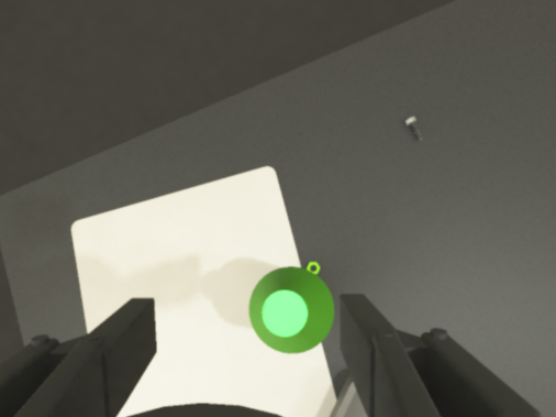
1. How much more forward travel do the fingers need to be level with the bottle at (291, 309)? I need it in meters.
About 0.109 m, forward only.
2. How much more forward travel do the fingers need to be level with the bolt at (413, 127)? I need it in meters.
About 0.335 m, forward only.
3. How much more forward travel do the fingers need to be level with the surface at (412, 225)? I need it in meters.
About 0.311 m, forward only.
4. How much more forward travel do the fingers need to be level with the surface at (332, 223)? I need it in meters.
About 0.322 m, forward only.
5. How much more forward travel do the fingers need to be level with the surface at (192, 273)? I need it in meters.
About 0.325 m, forward only.
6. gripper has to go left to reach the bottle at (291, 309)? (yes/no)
No
